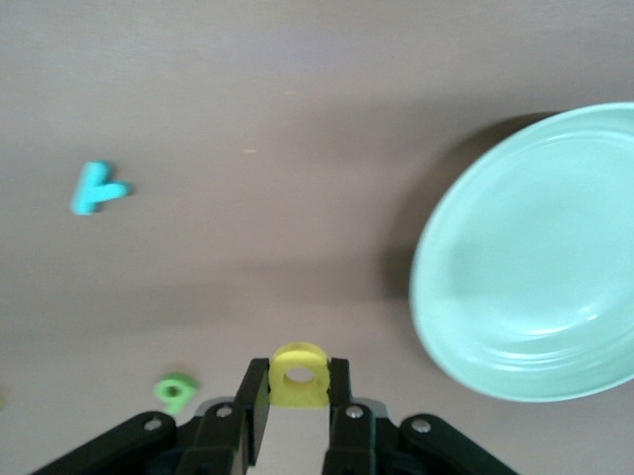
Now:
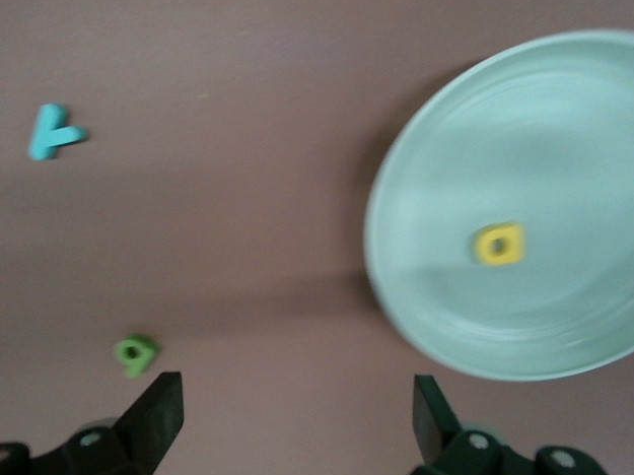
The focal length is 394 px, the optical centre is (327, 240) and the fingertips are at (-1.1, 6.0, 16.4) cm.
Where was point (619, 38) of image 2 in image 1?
out of view
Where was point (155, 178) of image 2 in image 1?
[198, 229]
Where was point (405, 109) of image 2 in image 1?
[446, 162]
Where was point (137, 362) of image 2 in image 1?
[178, 400]
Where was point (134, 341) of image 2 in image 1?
[175, 380]
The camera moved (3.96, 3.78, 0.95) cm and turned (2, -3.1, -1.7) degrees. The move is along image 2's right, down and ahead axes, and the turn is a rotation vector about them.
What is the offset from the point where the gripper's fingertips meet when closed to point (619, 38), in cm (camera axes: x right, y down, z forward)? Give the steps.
In image 1: out of view, so can't triangulate
Depth ≈ 18.0 cm
Right of the camera ≈ 13.5 cm
Down from the camera ≈ -9.3 cm
From the fingertips = (right, down, depth) - fingertips = (13.5, -9.3, 18.0) - (-1.1, 6.0, 16.4) = (14.6, -15.3, 1.6) cm
Is that point where the fingertips would close? no
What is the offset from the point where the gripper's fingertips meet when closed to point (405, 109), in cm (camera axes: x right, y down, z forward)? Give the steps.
In image 1: (446, 162)
Lens distortion: small
Corrected for the turn = (446, 162) rotated by (-2, 3.1, 1.7) degrees = (471, 179)
Disparity in y = 179 - 109 = 70 px
Pixels from centre = 179 - 240 = -61 px
Depth = (focal length · move down - pixels from centre · move ahead) / disparity = (394 · 3.78 - (-61) · 0.95) / 70 = (1489.32 - (-57.95)) / 70 = 1547.27 / 70 = 22.1 cm
Right of the camera = (x - centre x) · depth / focal length = (405 - 327) · 22.1 / 394 = 4.4 cm
Down from the camera = (y - centre y) · depth / focal length = (109 - 240) · 22.1 / 394 = -7.3 cm
From the fingertips = (right, down, depth) - fingertips = (4.4, -7.3, 22.1) - (-1.1, 6.0, 16.4) = (5.5, -13.3, 5.7) cm
Is that point where the fingertips would close? no
